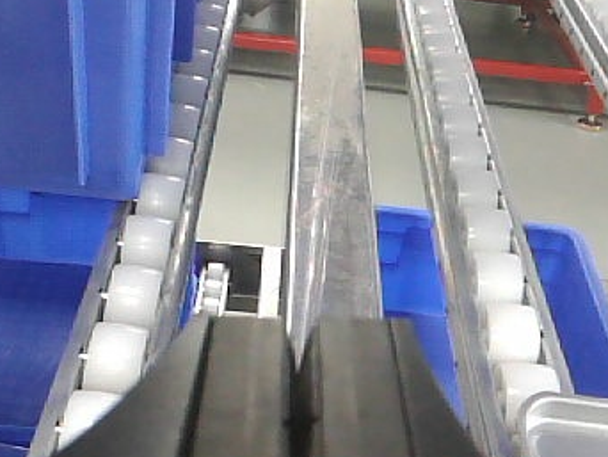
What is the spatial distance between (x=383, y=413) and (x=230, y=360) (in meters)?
0.021

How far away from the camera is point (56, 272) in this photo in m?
1.146

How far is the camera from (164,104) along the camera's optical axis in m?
0.417

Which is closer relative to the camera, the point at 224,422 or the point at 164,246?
the point at 224,422

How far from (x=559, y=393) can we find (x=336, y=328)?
10.25 inches

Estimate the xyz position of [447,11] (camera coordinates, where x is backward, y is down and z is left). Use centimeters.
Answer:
(-62.0, -15.5, -10.1)

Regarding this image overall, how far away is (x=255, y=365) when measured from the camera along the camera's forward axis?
103mm

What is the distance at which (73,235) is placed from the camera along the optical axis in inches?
44.42

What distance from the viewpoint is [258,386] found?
9.9cm

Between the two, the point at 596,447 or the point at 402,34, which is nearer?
the point at 596,447

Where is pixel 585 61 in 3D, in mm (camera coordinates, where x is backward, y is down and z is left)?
(-696, -133, -222)

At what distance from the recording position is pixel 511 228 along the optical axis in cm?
42.2

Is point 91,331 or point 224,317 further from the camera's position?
point 91,331

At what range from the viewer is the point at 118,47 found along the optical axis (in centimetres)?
36.1

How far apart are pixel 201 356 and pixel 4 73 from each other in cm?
29.7

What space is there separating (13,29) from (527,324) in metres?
0.244

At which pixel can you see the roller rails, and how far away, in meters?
(486, 272), 0.392 meters

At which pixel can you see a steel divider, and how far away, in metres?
(328, 121), 0.527 metres

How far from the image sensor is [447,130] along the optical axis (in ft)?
1.667
